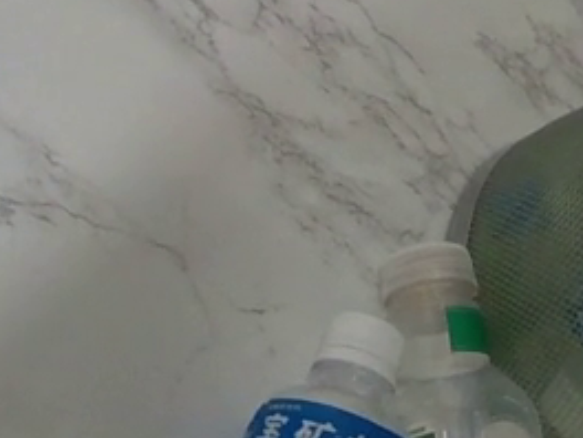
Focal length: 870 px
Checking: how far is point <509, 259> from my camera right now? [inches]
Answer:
14.7 inches
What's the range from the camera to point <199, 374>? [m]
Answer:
0.335 meters
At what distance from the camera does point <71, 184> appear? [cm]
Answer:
32.5 centimeters
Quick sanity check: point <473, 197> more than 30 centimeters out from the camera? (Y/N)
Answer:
Y
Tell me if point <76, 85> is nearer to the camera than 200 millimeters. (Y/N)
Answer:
N
